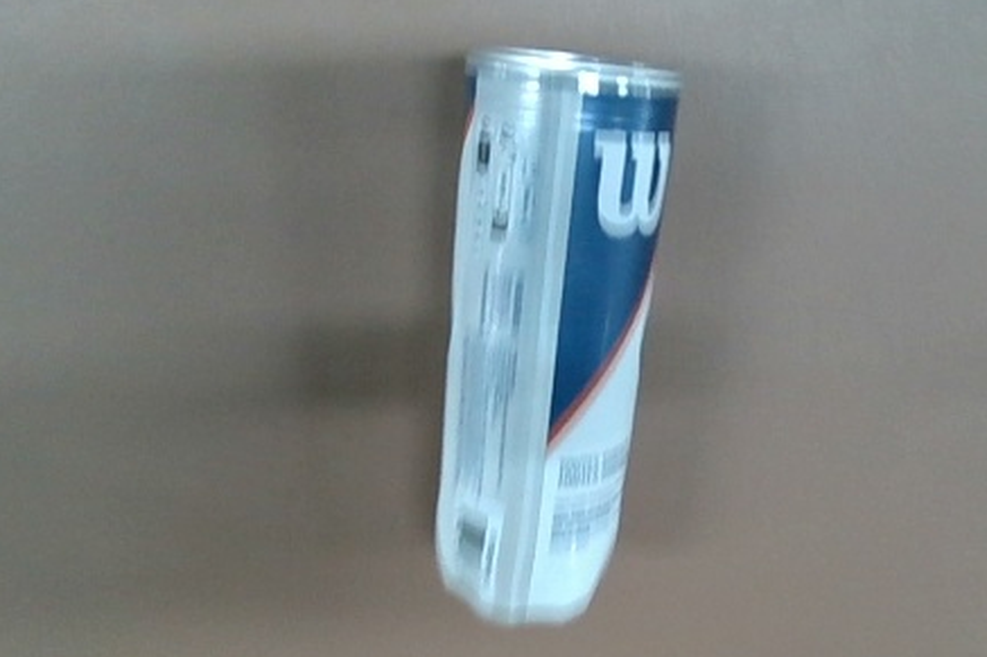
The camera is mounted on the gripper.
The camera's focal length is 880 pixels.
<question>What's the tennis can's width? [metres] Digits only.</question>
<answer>0.069</answer>
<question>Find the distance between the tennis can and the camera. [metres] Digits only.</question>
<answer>0.297</answer>
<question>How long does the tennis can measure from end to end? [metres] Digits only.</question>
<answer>0.211</answer>
